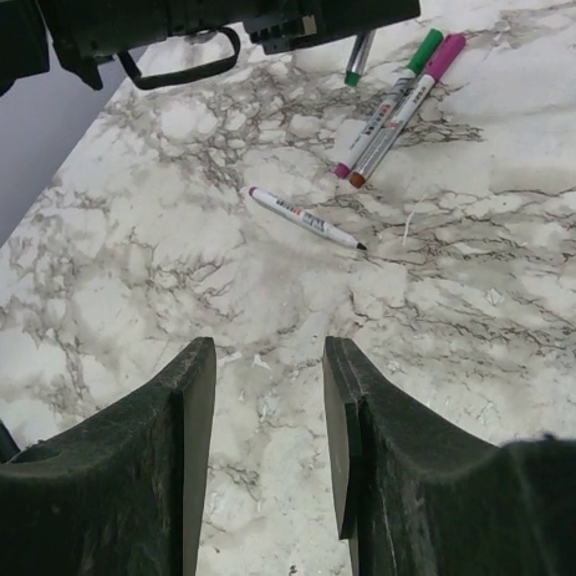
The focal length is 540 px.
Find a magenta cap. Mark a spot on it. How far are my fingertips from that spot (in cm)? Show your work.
Where the fingertips would meet: pixel (271, 347), depth ≈ 14.9 cm
Magenta cap: pixel (444, 56), depth ≈ 39.9 cm
Forward = object depth - fingertip depth = 39.9 - 14.9 = 25.0 cm
Right of the fingertips ≈ 11.7 cm
Down from the fingertips ≈ -18.5 cm
Straight-line distance = √(forward² + right² + down²) = √(25.0² + 11.7² + (-18.5)²) = 33.2 cm
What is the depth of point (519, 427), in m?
0.260
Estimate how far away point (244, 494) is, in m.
0.325
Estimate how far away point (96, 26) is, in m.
0.264
